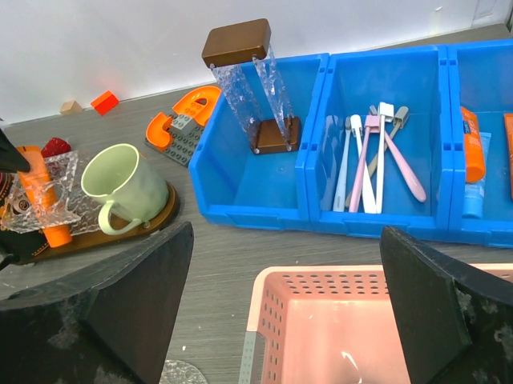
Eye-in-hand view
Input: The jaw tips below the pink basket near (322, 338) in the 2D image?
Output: No.
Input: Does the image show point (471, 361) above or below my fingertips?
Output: Below.
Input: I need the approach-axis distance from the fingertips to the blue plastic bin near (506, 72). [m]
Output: 0.320 m.
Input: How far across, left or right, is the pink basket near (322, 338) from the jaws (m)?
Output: 0.039 m to the right.
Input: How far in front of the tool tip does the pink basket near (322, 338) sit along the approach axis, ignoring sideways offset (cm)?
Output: 3.8 cm.
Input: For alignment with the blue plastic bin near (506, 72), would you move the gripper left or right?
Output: Right.
